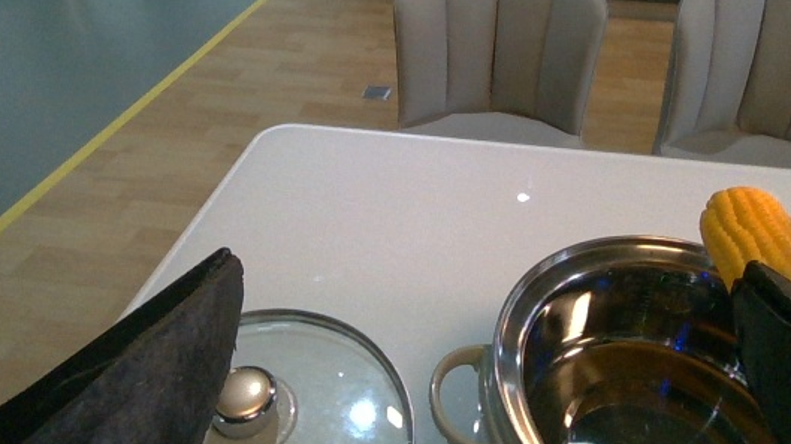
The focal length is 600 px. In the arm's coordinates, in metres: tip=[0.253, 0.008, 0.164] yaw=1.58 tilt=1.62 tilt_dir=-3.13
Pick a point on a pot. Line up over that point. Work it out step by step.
Pot: pixel (613, 393)
Going straight down, the gripper lands: below the image
Offset right in the image ≈ 0.133 m
Offset up in the image ≈ 0.223 m
Image right, in the arm's axes = (cos(yaw), sin(yaw)) = (cos(1.58), sin(1.58)) = (-0.009, 1.000)
Image up, in the arm's axes = (-sin(yaw), cos(yaw)) = (-1.000, -0.009)
Move = offset right × image right + offset up × image up = 0.133 × (-0.009, 1.000) + 0.223 × (-1.000, -0.009) = (-0.224, 0.131) m
Goal = tip + move = (0.253, 0.008) + (-0.224, 0.131) = (0.029, 0.139) m
Length of the move = √((-0.224)² + 0.131²) = 0.259 m
Lined up to begin with (within 0.02 m)? 0.259 ≥ 0.02, so no
